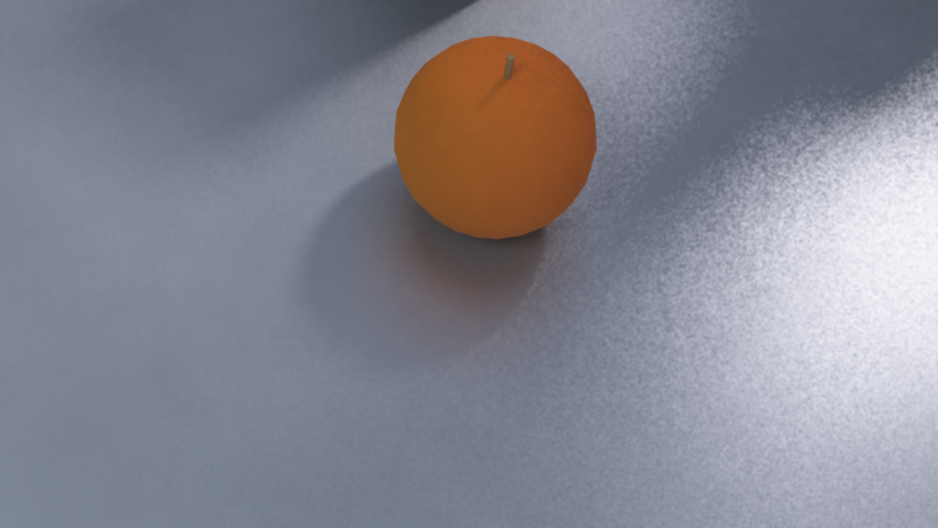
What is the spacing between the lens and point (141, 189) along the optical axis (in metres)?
0.500

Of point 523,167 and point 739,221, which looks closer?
point 523,167

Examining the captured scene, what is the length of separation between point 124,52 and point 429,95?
135 millimetres

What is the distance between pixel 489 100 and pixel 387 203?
0.227ft

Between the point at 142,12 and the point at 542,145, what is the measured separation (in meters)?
0.180

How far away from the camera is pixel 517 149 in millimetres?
456

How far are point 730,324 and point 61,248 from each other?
0.757 feet

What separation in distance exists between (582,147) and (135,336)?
0.159 m

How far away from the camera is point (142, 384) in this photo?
46.0 cm

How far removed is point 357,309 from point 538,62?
103 mm

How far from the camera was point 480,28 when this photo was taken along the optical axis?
0.557 meters

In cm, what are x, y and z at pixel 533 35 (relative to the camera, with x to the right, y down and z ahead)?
(2.5, -8.9, 55.8)

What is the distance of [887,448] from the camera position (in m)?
0.476

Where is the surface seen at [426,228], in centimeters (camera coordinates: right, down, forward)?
(-1.5, -1.3, 50.4)

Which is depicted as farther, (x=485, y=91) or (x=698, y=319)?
(x=698, y=319)

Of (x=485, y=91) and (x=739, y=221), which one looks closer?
(x=485, y=91)

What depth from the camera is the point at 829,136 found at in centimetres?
54.7

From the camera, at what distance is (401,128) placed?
475mm

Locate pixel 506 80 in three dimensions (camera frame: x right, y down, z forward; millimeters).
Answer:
(12, -59, 461)

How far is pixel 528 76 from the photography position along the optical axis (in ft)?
1.521

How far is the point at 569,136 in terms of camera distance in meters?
0.464
